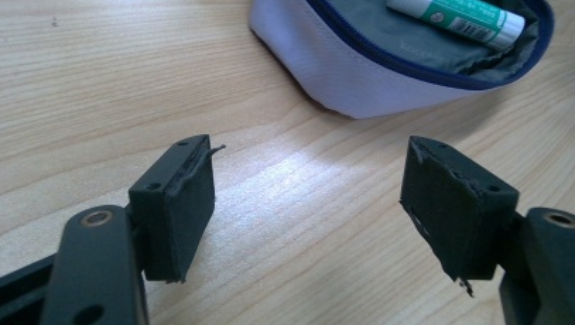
Distance from camera to the pouch @ 386,69 minus distance to pixel 235,272: what is it in centimetres?
=> 2.1 centimetres.
How much farther than pixel 117,168 is pixel 359,154 from the camera?
[1] 1.2 centimetres [2] 3.9 centimetres [3] 2.1 centimetres [4] 7.0 centimetres
=> 2
am i right that pixel 141,157 is further from camera than pixel 10,222
[1] Yes [2] No
=> 1
What's the distance to pixel 359,291 from the camera position?
[1] 56.4 centimetres [2] 121.8 centimetres [3] 12.1 centimetres [4] 26.1 centimetres
=> 3
Between the tube @ 451,17 and the pouch @ 386,69, how far is it?
[1] 12.9 centimetres [2] 6.5 centimetres
=> 1
Estimate the camera's range to the tube @ 451,17.
[1] 4.5 centimetres [2] 21.6 centimetres [3] 9.8 centimetres [4] 2.0 centimetres
=> 2
how far pixel 359,154 from pixel 359,163
Use centimetres.
=> 0.5 centimetres.
